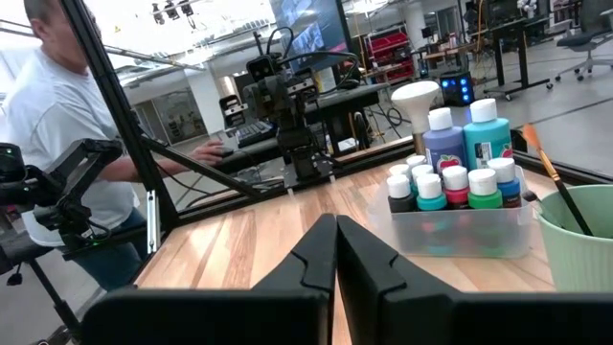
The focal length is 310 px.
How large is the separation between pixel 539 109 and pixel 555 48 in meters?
2.447

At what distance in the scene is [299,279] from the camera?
2.49 inches

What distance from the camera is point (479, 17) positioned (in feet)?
13.627

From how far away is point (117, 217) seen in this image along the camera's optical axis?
878 mm

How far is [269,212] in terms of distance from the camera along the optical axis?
687 millimetres

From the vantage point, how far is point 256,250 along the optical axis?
1.779ft

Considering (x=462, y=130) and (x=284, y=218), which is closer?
(x=462, y=130)

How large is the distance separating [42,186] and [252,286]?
21.47 inches

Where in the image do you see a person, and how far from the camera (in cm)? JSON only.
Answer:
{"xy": [57, 105], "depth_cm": 77.7}

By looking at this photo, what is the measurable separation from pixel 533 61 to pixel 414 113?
582.1 centimetres

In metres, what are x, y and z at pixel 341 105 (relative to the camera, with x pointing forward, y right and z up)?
(1.168, 0.132, 0.254)

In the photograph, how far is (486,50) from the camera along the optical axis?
4665mm

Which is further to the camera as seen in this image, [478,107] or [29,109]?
[29,109]

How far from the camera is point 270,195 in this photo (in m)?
0.767

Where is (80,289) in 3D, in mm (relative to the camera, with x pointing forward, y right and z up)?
(2237, -1626, -837)

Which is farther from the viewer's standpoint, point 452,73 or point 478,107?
point 452,73

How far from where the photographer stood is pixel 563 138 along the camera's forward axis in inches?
104.38

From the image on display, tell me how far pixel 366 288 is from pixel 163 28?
16.499 ft
